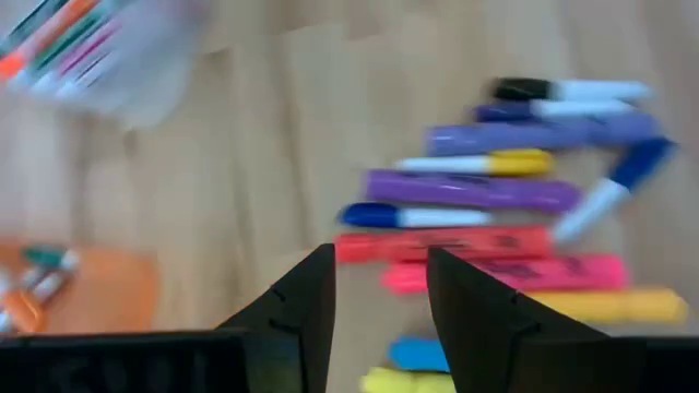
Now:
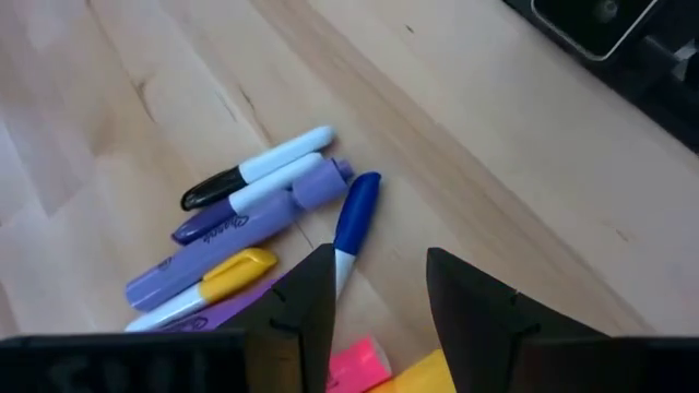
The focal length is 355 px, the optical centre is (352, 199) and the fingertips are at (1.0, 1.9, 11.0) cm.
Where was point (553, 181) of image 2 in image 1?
out of view
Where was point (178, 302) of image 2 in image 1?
[462, 162]
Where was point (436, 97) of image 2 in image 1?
out of view
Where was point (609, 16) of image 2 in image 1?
out of view
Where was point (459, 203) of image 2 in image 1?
out of view
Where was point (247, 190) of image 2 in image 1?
[556, 105]
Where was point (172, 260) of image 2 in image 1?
[475, 128]
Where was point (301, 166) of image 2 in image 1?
[608, 107]
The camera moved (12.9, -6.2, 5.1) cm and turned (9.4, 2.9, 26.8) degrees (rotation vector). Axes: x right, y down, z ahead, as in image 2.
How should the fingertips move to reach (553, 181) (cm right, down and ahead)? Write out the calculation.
In image 1: out of view, so can't triangulate
Estimated depth ≈ 14.3 cm
Right of the camera = (x - centre x) * depth / focal length = (553 - 352) * 14.3 / 355 = 8.1 cm
Down from the camera = (y - centre y) * depth / focal length = (181 - 199) * 14.3 / 355 = -0.7 cm
Offset = (right, down, depth) - fingertips = (8.1, -0.7, 14.3) - (1.0, 1.9, 11.0) = (7.1, -2.6, 3.3) cm
If I closed now, would that point be between the fingertips? no
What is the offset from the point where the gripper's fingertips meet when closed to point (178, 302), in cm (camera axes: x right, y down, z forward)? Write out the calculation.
In image 1: (462, 162)
Lens distortion: small
With the camera's turn undone = (462, 162) rotated by (-9.4, -2.9, -26.8) degrees = (427, 178)
Disparity in x = 427 - 178 = 249 px
Pixels from centre = 427 - 352 = 75 px
Depth = (focal length * move right - pixels from centre * move ahead) / disparity = (355 * 12.9 - 75 * 5.1) / 249 = (4579.5 - 382.5) / 249 = 4197 / 249 = 16.9 cm
Right of the camera ≈ -8.4 cm
Down from the camera ≈ 5.0 cm
Offset = (right, down, depth) - fingertips = (-8.4, 5.0, 16.9) - (1.0, 1.9, 11.0) = (-9.4, 3.1, 5.9) cm
If I closed now, would that point be between the fingertips? no
